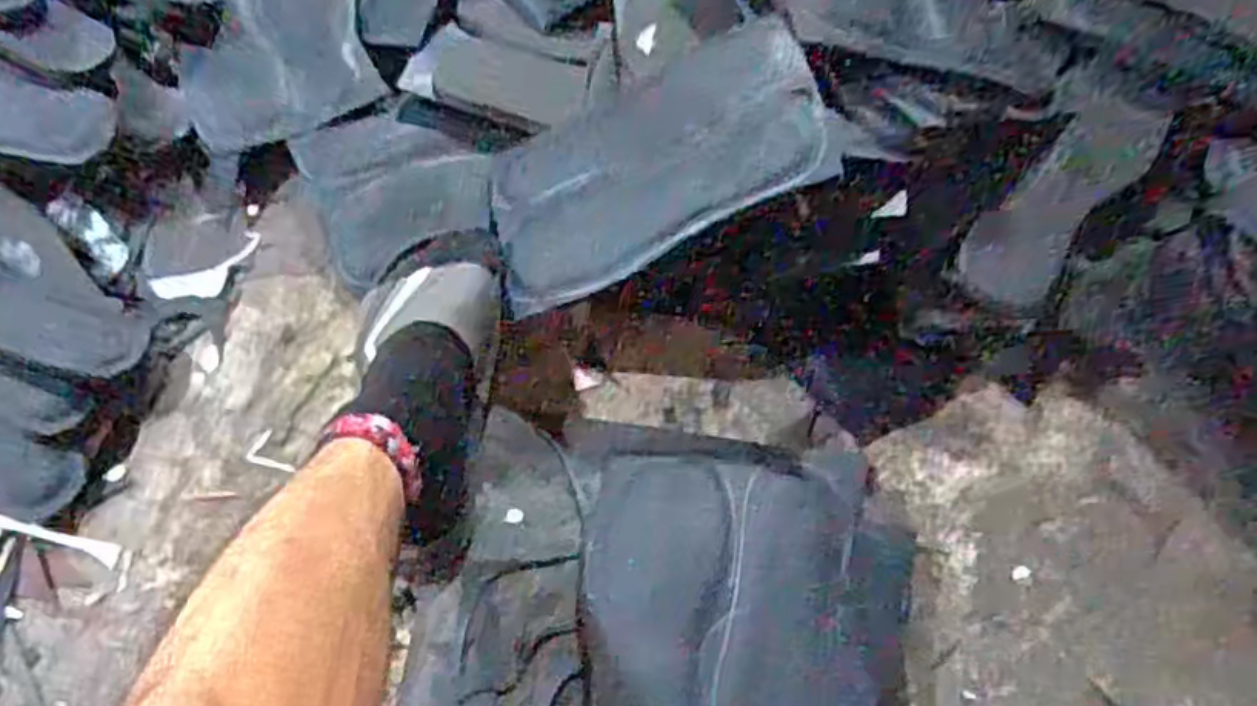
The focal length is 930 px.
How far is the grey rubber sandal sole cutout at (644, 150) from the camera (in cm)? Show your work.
Edge pixels: (497, 240), (816, 82)
Actual size ≈ 25.4 cm
Size in pixels = √((816 - 497)² + (240 - 82)²) = 356 px
Depth = focal length · actual size / size in pixels = 930 · 25.4 / 356 = 66.4 cm
